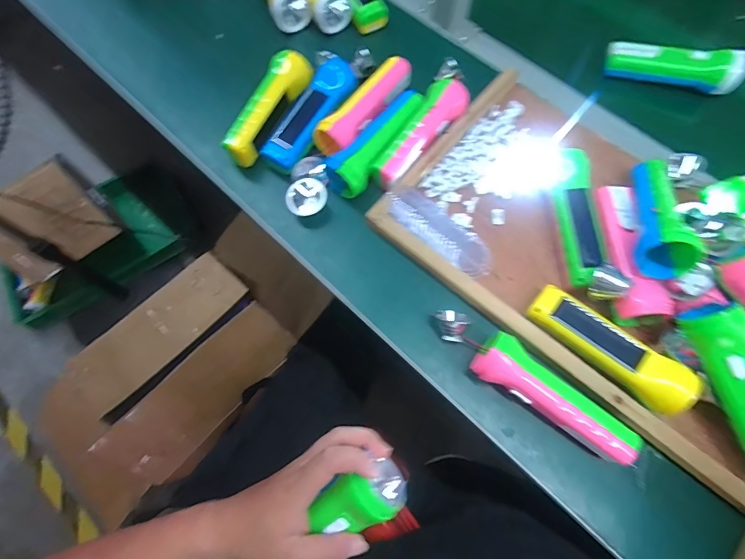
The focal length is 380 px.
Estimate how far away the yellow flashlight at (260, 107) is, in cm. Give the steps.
Endpoints: (301, 54), (231, 157)
Physical size ≈ 16.0 cm
Size in pixels = √((301 - 231)² + (157 - 54)²) = 125 px
Depth = focal length · physical size / size in pixels = 380 · 16.0 / 125 = 48.6 cm
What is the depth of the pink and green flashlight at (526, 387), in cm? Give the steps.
Endpoints: (432, 315), (641, 450)
Physical size ≈ 24.4 cm
Size in pixels = √((641 - 432)² + (450 - 315)²) = 249 px
Depth = focal length · physical size / size in pixels = 380 · 24.4 / 249 = 37.2 cm
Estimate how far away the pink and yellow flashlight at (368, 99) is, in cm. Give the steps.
Endpoints: (318, 149), (409, 62)
Physical size ≈ 16.0 cm
Size in pixels = √((409 - 318)² + (149 - 62)²) = 126 px
Depth = focal length · physical size / size in pixels = 380 · 16.0 / 126 = 48.3 cm
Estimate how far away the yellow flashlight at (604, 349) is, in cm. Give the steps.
Endpoints: (531, 302), (695, 403)
Physical size ≈ 19.7 cm
Size in pixels = √((695 - 531)² + (403 - 302)²) = 193 px
Depth = focal length · physical size / size in pixels = 380 · 19.7 / 193 = 38.8 cm
